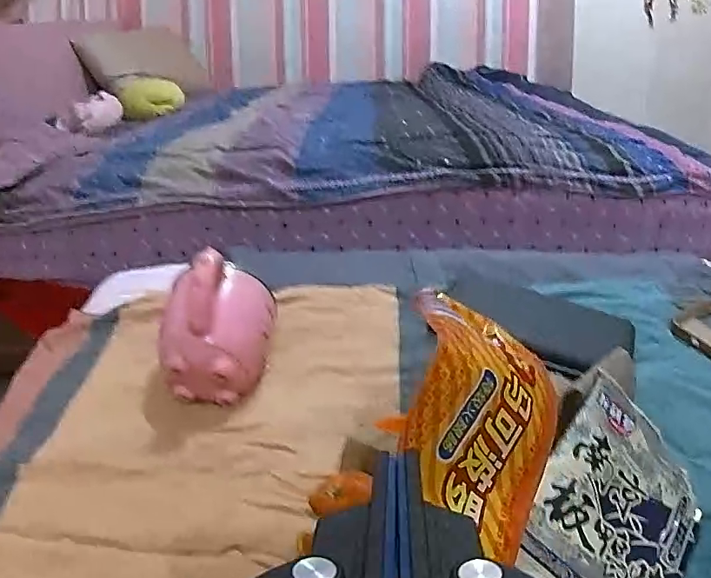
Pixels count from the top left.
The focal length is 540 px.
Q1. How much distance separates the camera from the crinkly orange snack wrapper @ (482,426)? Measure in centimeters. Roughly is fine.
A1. 14 cm.

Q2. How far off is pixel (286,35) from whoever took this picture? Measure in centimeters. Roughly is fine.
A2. 262 cm.

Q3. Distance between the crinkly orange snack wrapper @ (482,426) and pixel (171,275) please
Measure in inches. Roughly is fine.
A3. 16 in.

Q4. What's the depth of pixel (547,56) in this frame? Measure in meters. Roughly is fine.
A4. 2.40 m.

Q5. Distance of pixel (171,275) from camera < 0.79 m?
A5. Yes.

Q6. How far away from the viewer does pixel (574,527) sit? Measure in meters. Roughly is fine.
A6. 0.18 m.

